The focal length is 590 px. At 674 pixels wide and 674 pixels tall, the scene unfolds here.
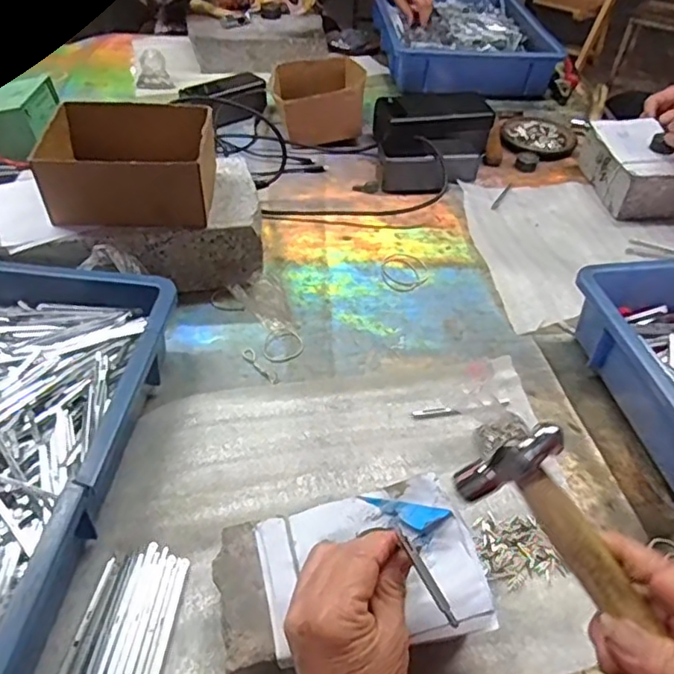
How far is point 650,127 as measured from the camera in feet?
2.52

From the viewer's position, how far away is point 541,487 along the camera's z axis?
301 mm

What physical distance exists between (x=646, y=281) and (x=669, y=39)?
2059mm

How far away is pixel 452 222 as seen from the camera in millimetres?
733

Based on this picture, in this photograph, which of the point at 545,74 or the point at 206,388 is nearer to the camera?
the point at 206,388

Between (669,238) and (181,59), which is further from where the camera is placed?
(181,59)

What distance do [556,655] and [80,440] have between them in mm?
363

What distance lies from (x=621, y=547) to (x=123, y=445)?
366 millimetres

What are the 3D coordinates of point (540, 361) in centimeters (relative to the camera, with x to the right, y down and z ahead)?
(19.7, 2.3, 57.2)

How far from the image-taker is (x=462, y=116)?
0.78m

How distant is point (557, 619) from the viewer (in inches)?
15.80

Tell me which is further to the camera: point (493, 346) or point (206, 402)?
point (493, 346)

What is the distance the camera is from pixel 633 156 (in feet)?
2.43

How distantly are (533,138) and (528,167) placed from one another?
0.07 metres

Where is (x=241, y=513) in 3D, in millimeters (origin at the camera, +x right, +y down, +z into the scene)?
(-71, 131, 438)

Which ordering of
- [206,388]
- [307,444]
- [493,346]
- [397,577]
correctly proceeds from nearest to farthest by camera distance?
[397,577], [307,444], [206,388], [493,346]

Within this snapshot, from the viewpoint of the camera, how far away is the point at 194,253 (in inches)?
23.01

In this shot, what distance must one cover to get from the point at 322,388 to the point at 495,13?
0.93 meters

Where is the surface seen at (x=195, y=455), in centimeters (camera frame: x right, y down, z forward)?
(-11.0, 9.3, 46.0)

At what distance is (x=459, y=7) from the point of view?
115.5cm

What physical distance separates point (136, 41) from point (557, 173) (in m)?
0.76

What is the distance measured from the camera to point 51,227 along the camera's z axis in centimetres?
54.9

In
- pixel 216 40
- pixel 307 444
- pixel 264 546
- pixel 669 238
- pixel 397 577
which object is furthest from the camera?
pixel 216 40
